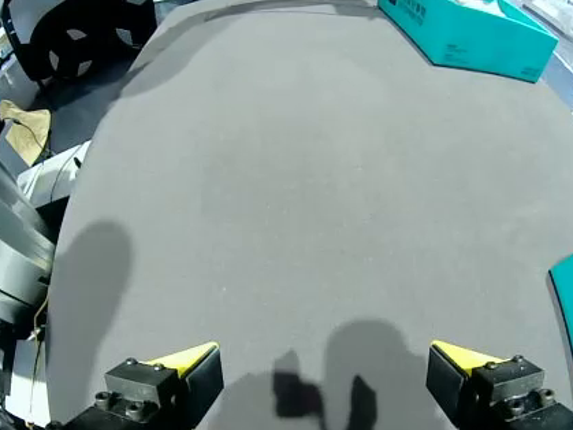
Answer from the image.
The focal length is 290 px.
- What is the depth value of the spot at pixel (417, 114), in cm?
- Roughly 36.4 cm.
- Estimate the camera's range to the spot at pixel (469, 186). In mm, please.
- It's 294 mm away.
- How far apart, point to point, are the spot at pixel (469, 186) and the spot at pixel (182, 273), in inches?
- Looks like 13.1 in.
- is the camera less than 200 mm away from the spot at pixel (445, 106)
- Nope.
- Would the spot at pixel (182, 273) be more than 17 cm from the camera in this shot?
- Yep.
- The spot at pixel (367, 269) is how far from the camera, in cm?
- Estimated at 25.6 cm.
